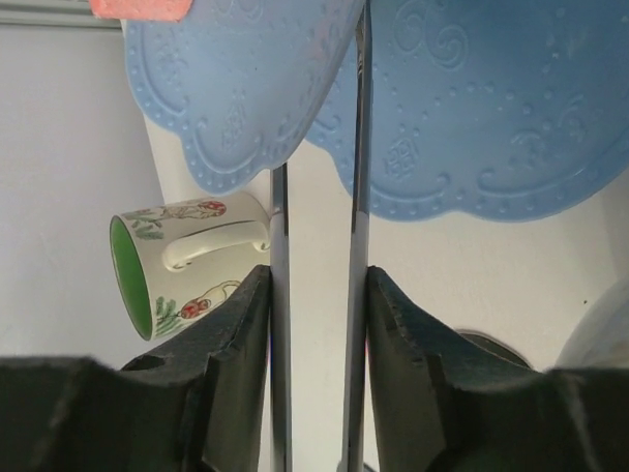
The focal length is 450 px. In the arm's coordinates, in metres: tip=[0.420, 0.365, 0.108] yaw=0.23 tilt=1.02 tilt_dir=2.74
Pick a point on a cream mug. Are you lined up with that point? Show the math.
Cream mug: at (189, 244)
Going straight down, the gripper lands at: (467, 222)
Offset right in the image ≈ -0.165 m
Offset up in the image ≈ -0.051 m
Image right, in the arm's axes = (cos(yaw), sin(yaw)) = (cos(0.23), sin(0.23)) = (0.974, 0.228)
Image up, in the arm's axes = (-sin(yaw), cos(yaw)) = (-0.228, 0.974)
Move = offset right × image right + offset up × image up = -0.165 × (0.974, 0.228) + (-0.051) × (-0.228, 0.974) = (-0.149, -0.087) m
New position = tip + move = (0.420, 0.365) + (-0.149, -0.087) = (0.271, 0.278) m
Distance to move = √((-0.149)² + (-0.087)²) = 0.173 m
Lined up (within 0.02 m)? 0.173 ≥ 0.02, so no
